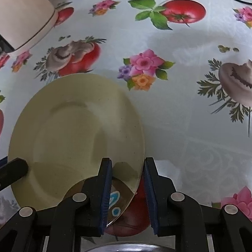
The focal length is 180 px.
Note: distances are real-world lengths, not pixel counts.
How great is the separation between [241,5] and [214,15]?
63 millimetres

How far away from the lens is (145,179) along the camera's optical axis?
10.7 centimetres

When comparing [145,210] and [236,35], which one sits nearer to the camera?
[145,210]

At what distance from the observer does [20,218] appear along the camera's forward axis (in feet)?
0.200

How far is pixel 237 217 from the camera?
5.9cm

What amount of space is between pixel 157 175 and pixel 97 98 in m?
0.087

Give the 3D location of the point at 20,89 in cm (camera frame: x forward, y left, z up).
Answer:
(24.3, 16.8, 5.6)

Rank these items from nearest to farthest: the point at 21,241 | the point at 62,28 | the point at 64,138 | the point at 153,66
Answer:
the point at 21,241 → the point at 64,138 → the point at 153,66 → the point at 62,28

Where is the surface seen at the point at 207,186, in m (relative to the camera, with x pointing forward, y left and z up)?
(0.128, -0.067, -0.050)

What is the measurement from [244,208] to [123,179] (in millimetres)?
105

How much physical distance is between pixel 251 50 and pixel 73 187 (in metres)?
0.235

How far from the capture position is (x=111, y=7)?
250 millimetres

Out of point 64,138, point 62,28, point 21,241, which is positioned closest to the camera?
point 21,241

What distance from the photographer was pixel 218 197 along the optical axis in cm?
12.2

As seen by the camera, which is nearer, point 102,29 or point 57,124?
point 57,124

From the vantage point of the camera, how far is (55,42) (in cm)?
25.8

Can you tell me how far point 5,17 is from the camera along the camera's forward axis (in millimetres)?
210

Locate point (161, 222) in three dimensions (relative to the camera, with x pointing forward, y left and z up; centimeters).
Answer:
(6.8, -1.6, -4.2)

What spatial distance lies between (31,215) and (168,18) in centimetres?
25.3

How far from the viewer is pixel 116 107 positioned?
14.3 centimetres

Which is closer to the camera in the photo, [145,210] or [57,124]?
[145,210]

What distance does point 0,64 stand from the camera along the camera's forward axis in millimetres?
309

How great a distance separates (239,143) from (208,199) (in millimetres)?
54
